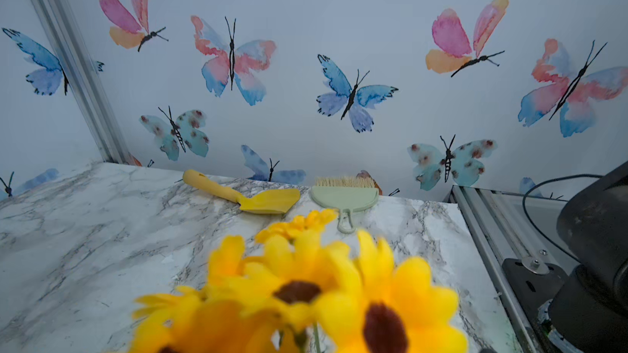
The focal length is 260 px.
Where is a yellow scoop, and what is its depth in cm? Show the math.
Position in the image: (274, 200)
Edge pixels: (189, 185), (293, 204)
Apparent size = sqrt((293 - 189)^2 + (204 - 185)^2) = 106 px
Actual size ≈ 17.3 cm
Distance = focal length * actual size / apparent size = 260 * 17.3 / 106 = 42.4 cm
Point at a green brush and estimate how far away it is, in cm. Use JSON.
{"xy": [348, 194], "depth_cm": 44.8}
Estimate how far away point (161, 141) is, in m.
0.563
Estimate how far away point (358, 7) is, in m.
0.395
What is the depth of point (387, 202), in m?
0.448
